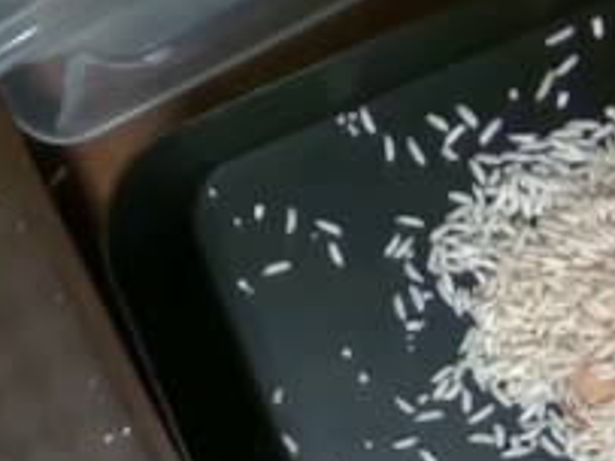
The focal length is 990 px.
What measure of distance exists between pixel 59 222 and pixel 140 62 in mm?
47

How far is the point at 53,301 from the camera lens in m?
0.260

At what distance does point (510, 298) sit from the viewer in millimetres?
242

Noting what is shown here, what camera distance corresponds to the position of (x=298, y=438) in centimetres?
25.4

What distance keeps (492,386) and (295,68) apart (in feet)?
0.293

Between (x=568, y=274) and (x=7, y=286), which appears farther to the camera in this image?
(x=7, y=286)

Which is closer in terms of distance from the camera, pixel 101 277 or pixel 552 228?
pixel 552 228

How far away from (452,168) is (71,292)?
102 mm

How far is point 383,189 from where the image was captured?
24.4 centimetres

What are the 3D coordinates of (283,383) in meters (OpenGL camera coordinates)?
(-0.007, -0.039, -0.253)

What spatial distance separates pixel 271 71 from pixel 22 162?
7.0 cm

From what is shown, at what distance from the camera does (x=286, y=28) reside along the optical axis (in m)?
0.244

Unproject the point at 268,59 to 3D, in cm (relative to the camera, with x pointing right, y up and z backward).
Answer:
(-1.1, 4.1, -24.5)

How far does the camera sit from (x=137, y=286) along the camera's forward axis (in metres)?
0.254

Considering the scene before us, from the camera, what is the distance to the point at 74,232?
25.8 cm

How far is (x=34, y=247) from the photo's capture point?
0.850 ft

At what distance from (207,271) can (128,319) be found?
25 mm

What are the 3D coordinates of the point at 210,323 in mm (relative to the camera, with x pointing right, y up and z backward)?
(-25, -24, -255)

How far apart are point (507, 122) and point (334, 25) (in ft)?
0.149

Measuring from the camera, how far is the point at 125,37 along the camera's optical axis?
0.801 ft
